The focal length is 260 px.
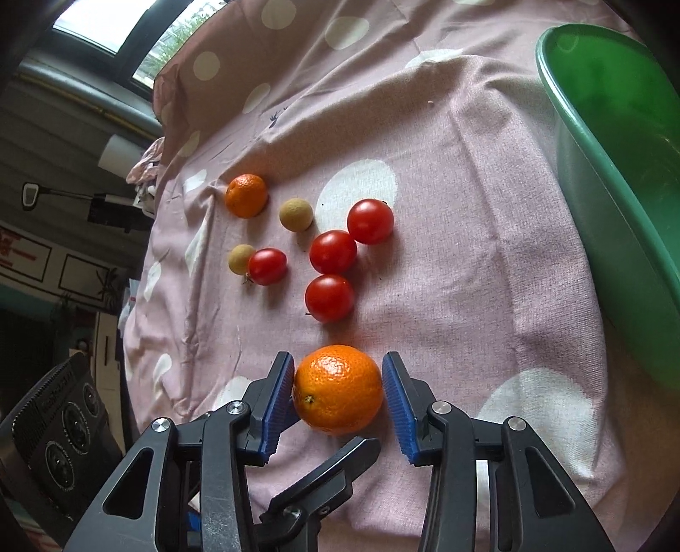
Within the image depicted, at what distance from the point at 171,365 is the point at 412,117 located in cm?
36.2

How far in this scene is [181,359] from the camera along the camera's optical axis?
20.1 cm

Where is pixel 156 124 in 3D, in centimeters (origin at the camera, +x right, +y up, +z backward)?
(-79.3, 72.7, -75.4)

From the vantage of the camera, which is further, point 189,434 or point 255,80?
point 255,80

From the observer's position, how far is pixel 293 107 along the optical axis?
0.222 meters

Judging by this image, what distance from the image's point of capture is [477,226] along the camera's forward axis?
117 mm

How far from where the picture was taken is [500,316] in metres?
0.103

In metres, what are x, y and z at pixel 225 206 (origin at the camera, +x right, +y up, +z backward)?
(-0.123, 0.091, -0.253)

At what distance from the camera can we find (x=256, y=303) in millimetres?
210

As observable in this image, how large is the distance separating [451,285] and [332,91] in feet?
0.782

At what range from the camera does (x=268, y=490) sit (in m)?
0.115

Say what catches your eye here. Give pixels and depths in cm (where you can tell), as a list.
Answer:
- green bowl (616,170)
- pink spotted cloth (446,263): 13.0 cm
- large orange (338,389): 10.7 cm

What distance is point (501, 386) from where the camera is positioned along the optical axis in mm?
97

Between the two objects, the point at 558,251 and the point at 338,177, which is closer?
the point at 558,251

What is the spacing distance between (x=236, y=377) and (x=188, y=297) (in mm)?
89

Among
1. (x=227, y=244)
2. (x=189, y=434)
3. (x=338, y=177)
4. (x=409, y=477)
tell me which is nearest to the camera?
(x=189, y=434)

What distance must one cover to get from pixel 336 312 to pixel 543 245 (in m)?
0.111

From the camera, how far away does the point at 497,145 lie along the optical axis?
0.106 metres
